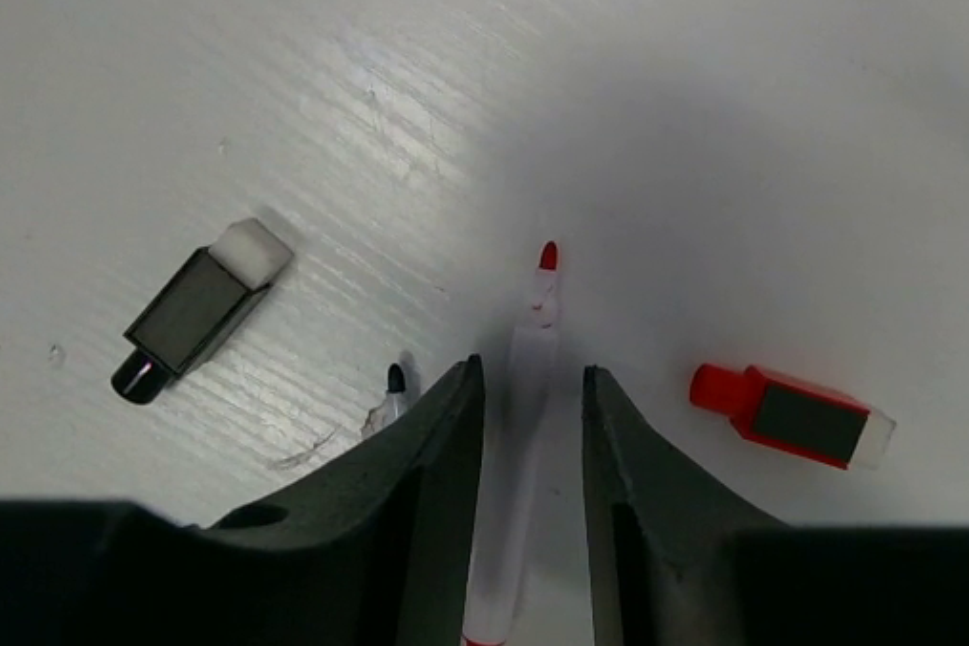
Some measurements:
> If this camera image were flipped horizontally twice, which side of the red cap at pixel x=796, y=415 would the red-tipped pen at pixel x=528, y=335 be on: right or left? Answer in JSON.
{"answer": "left"}
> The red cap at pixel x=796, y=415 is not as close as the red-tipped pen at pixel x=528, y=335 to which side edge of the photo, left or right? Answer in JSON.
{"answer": "left"}
